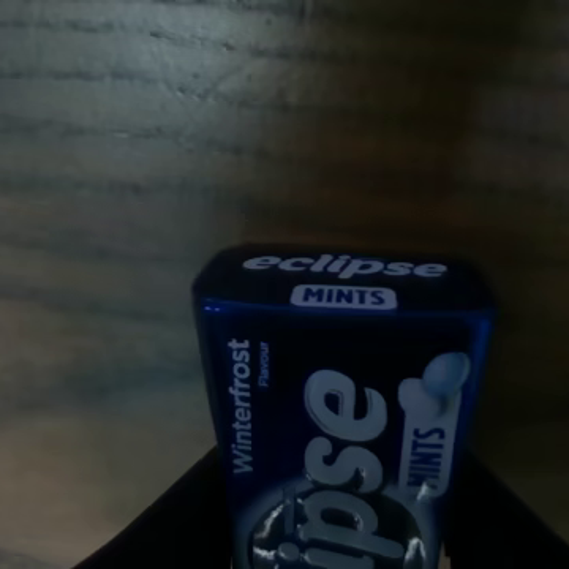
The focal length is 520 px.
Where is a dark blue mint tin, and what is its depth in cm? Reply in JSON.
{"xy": [343, 332], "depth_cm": 6.3}
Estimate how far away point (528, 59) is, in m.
0.072
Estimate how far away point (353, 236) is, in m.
0.083
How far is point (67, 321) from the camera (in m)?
0.091
